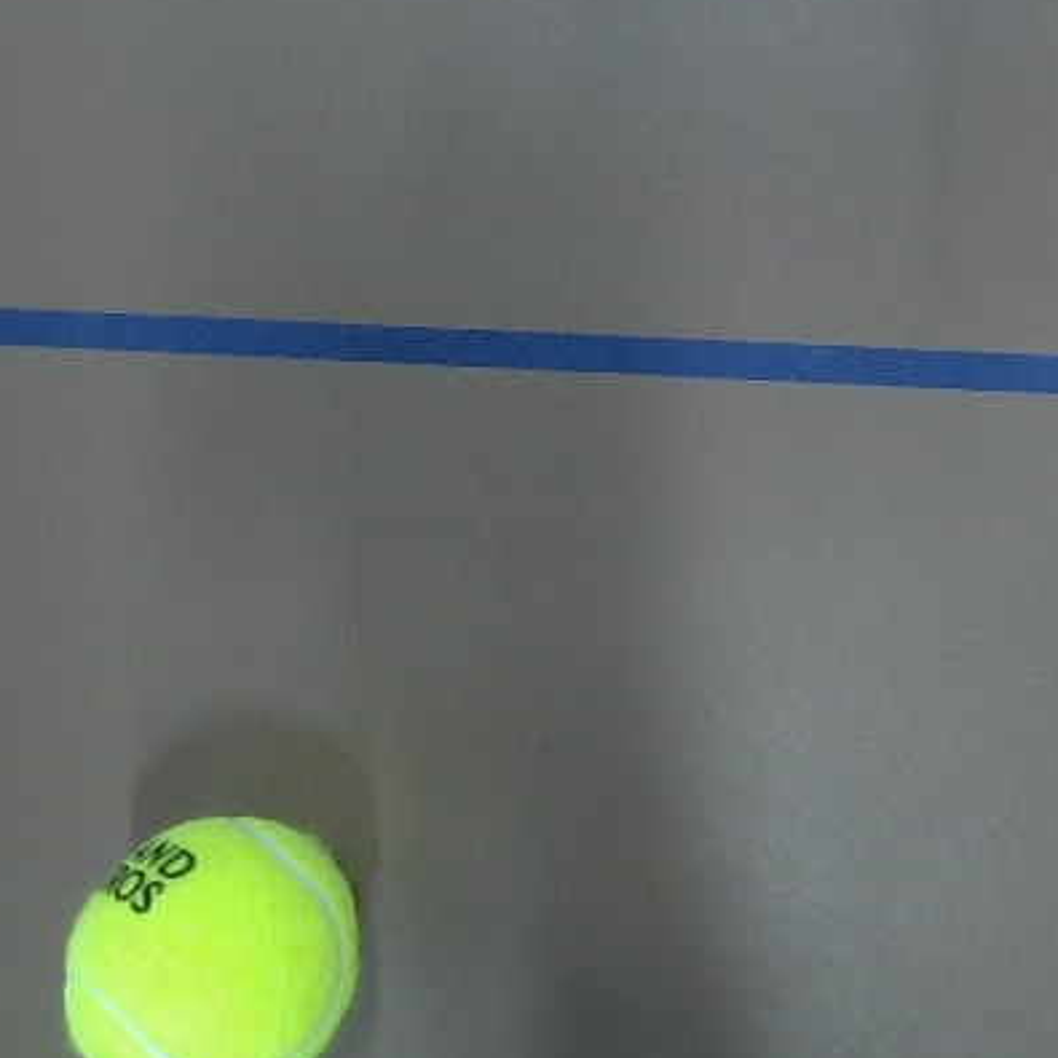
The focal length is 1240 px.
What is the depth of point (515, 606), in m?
0.34
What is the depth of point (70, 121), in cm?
33.2
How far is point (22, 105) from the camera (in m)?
0.33
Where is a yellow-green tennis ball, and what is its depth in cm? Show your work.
Location: (210, 960)
Edge pixels: (68, 945), (357, 945)
Size in the image = 357 − 68 = 289 px
Physical size ≈ 6.6 cm
Distance = focal length × physical size ÷ size in the image = 1240 × 6.6 ÷ 289 = 28.3 cm
